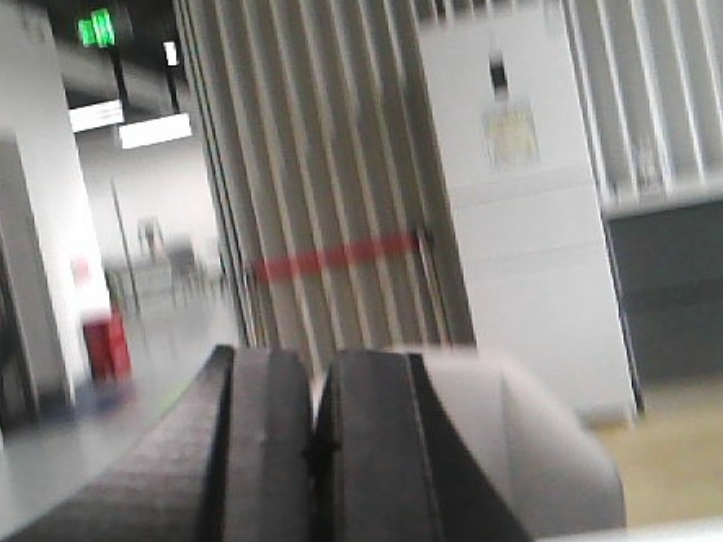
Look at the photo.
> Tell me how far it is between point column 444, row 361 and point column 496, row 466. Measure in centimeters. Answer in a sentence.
The actual distance between point column 444, row 361 and point column 496, row 466 is close to 17.1 centimeters.
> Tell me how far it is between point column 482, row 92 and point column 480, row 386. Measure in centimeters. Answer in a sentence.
The actual distance between point column 482, row 92 and point column 480, row 386 is close to 215.7 centimeters.
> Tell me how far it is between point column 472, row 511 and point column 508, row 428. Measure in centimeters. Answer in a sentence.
The actual distance between point column 472, row 511 and point column 508, row 428 is close to 113.0 centimeters.
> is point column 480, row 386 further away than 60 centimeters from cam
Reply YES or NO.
YES
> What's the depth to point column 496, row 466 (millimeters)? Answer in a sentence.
In this image, the depth of point column 496, row 466 is roughly 1175 millimeters.
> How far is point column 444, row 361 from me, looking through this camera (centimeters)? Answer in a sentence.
Point column 444, row 361 appears at a camera distance of 125.4 centimeters.
